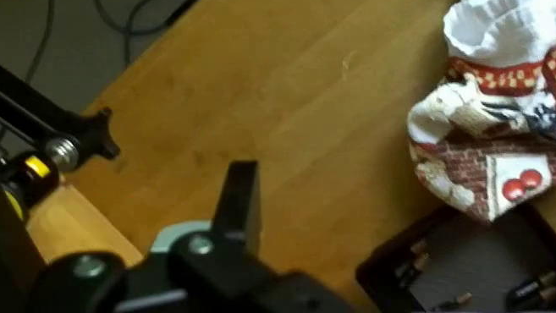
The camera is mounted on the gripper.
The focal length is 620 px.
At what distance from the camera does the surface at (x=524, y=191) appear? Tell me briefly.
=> 50.5 cm.
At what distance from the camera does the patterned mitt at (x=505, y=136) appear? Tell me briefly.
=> 51.1 cm.
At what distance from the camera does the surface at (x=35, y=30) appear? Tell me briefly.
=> 144.3 cm.
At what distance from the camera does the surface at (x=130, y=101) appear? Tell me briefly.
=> 62.3 cm.
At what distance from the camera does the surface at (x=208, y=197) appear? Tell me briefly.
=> 64.4 cm.
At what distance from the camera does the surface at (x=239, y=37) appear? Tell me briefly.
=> 57.2 cm.
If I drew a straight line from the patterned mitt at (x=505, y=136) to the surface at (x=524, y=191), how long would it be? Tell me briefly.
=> Just about 4.8 cm.
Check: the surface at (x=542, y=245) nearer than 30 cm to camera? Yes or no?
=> No.
